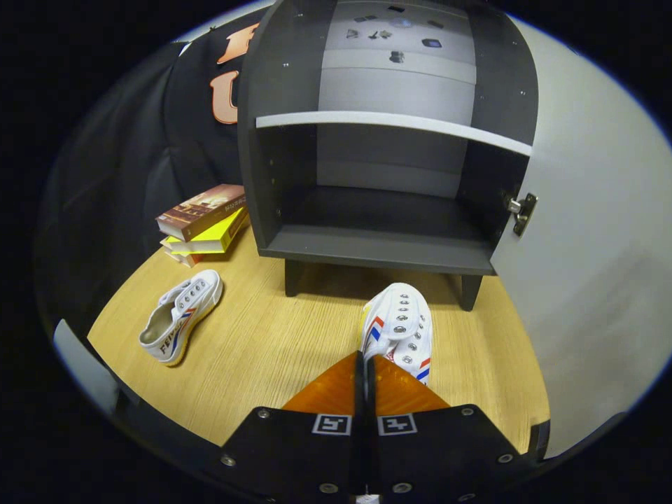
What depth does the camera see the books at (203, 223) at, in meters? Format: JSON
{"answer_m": 0.437}
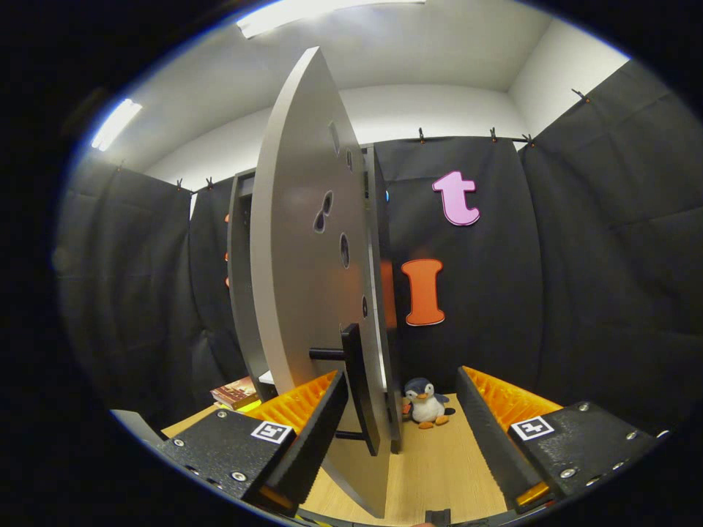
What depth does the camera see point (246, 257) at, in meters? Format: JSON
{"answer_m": 0.589}
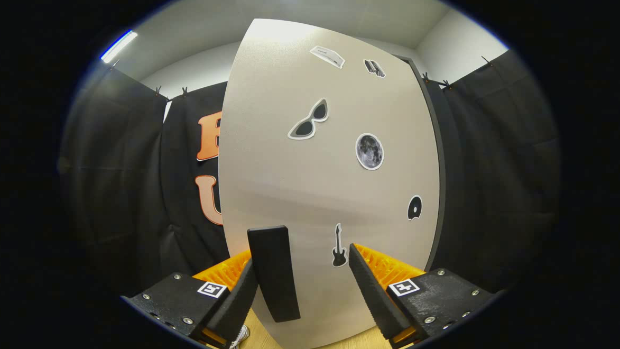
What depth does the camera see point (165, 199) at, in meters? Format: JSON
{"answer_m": 0.704}
